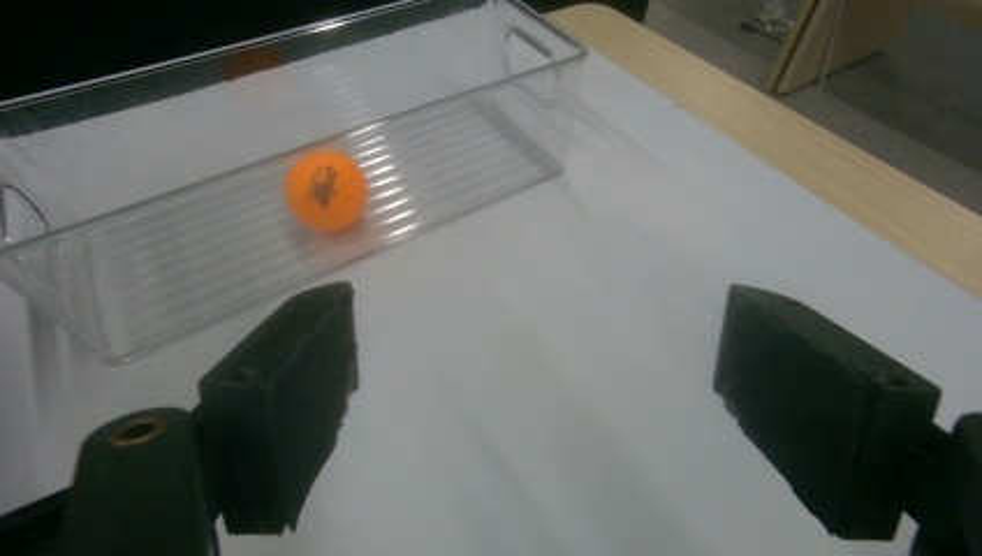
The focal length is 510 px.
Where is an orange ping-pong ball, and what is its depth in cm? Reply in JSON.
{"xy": [325, 184], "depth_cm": 23.9}
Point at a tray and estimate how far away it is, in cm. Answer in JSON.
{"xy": [167, 154], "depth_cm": 26.1}
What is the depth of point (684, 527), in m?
0.181
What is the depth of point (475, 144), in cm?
24.9
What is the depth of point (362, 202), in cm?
24.8
